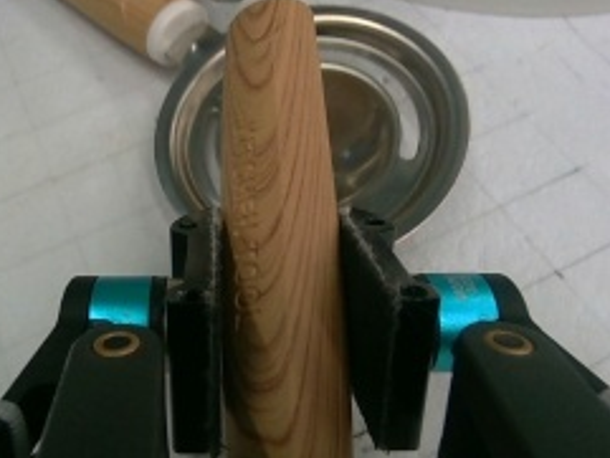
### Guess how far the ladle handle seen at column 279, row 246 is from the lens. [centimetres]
8.3 cm

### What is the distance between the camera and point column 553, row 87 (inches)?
6.2 in

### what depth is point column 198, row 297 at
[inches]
2.6 in

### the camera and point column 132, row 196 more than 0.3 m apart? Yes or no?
no

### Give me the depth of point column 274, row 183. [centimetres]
8.7 cm

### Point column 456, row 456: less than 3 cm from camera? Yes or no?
no

